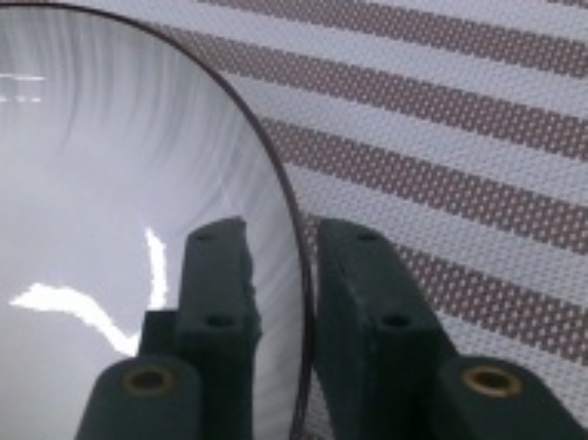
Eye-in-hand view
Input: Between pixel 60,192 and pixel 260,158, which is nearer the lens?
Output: Pixel 260,158.
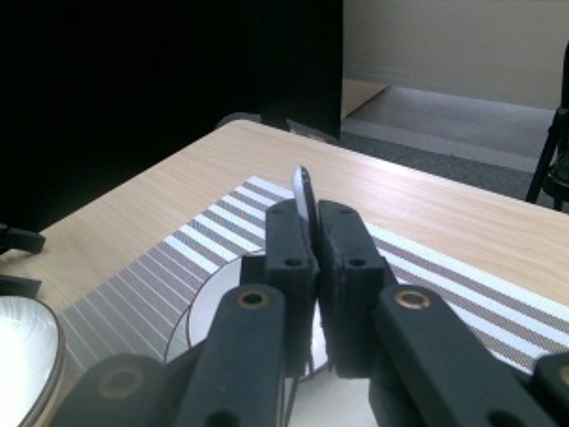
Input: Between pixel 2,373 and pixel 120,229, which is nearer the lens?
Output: Pixel 2,373.
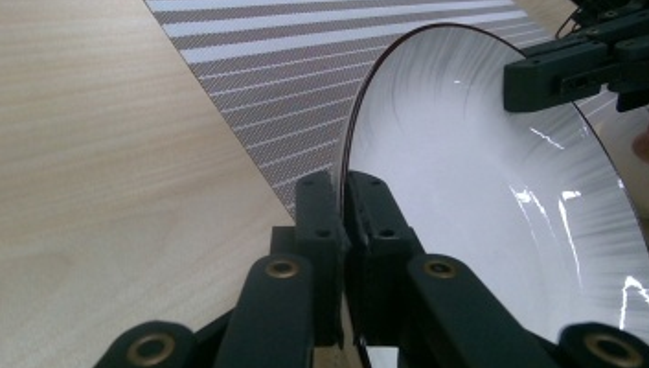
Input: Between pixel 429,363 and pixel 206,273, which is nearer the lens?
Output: Pixel 429,363.
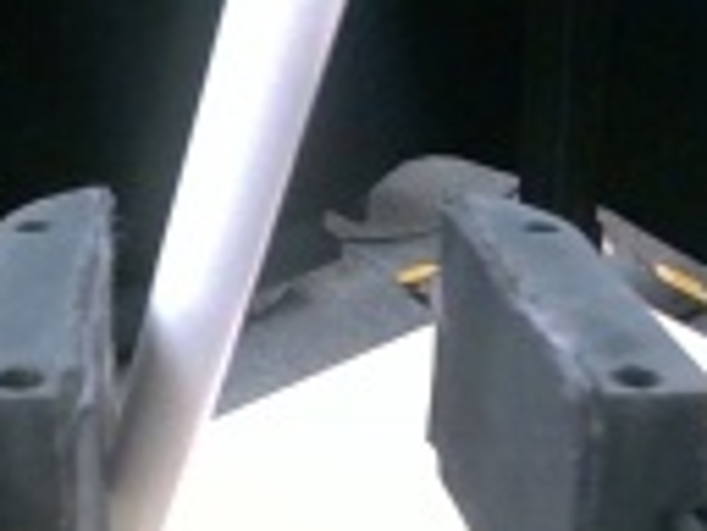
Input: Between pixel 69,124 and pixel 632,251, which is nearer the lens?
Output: Pixel 69,124.
